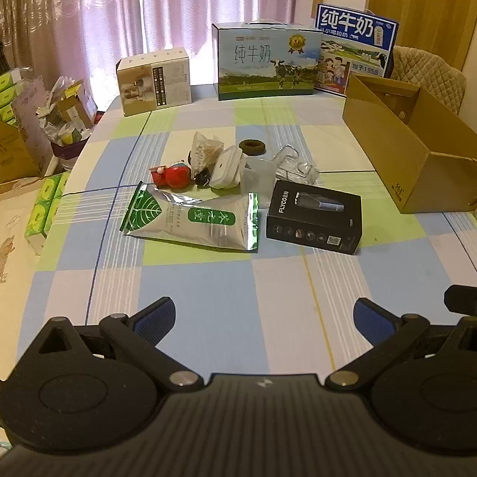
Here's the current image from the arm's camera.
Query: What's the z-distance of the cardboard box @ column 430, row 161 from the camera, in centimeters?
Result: Around 34.4 centimeters.
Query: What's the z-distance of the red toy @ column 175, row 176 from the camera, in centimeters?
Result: Around 41.4 centimeters.
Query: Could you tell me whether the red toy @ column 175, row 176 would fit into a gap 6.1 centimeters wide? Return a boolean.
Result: True
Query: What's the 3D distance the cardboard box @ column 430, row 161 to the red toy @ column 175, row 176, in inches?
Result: About 15.5 inches, straight-line.
